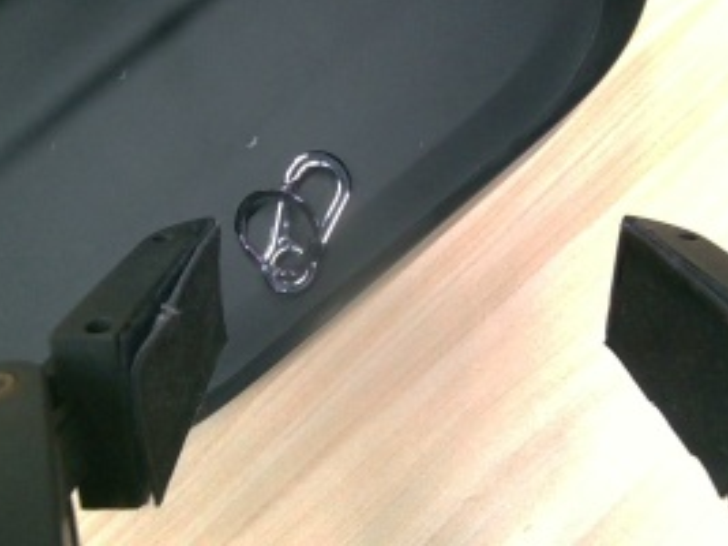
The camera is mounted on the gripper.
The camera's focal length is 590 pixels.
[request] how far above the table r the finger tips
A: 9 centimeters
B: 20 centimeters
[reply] A
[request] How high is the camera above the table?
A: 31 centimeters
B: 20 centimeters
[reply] B
